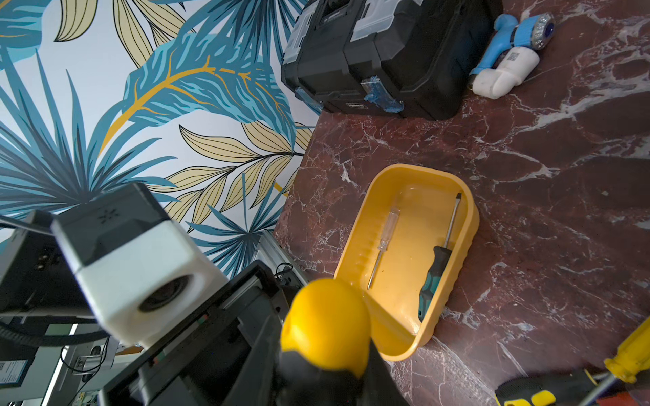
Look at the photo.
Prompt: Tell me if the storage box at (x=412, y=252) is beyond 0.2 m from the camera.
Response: Yes.

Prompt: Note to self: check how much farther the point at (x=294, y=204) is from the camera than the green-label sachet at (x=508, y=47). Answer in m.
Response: This photo doesn't show any green-label sachet.

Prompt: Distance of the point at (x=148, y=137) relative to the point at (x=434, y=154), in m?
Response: About 0.648 m.

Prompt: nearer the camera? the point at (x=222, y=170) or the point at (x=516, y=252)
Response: The point at (x=516, y=252).

